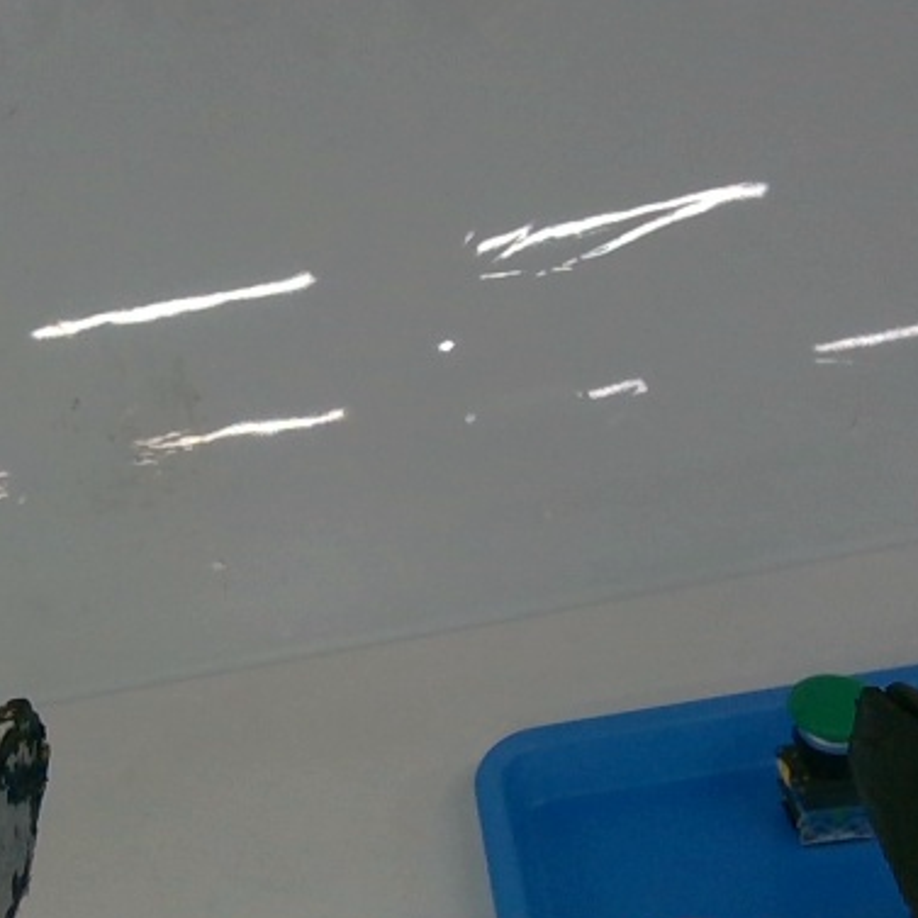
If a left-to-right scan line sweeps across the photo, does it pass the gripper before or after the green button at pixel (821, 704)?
Before.
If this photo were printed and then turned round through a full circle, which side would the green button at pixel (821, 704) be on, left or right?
Right.
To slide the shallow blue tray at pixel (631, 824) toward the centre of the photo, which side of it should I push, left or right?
Right.
